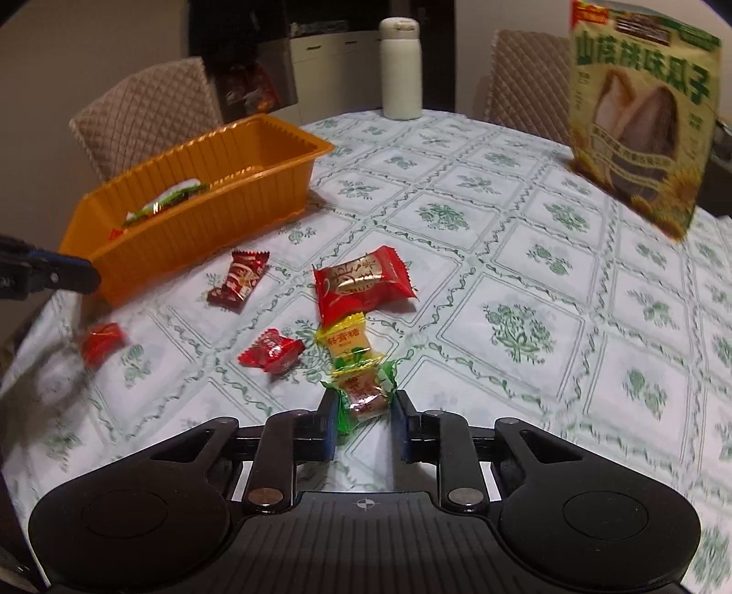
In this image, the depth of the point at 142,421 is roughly 6.9 in.
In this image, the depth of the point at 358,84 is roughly 89.3 in.
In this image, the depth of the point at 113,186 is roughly 12.5 in.
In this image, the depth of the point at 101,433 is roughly 6.6 in.
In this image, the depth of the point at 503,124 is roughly 36.5 in.
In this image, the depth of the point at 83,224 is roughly 10.8 in.
